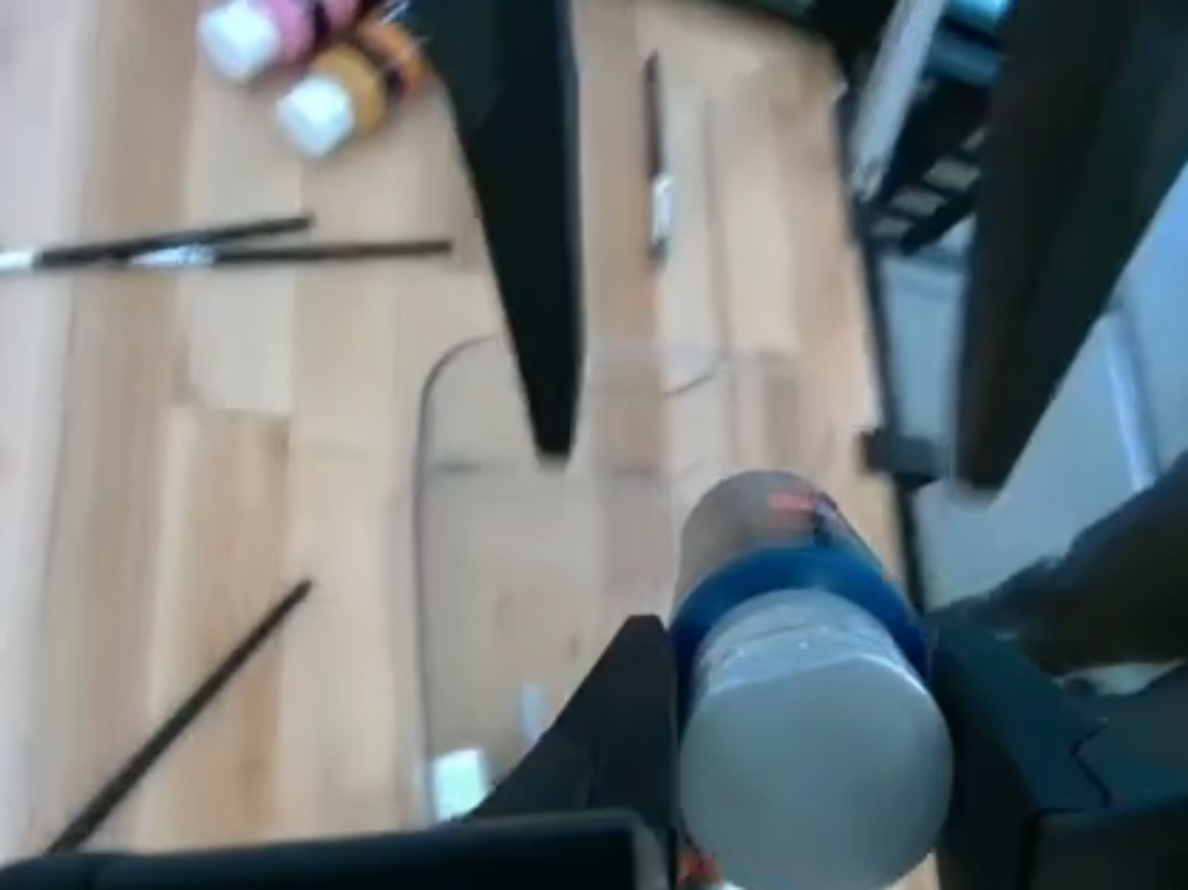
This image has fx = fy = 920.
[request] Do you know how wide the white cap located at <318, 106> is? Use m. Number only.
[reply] 0.032
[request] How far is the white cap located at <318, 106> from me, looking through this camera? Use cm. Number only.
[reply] 39.1
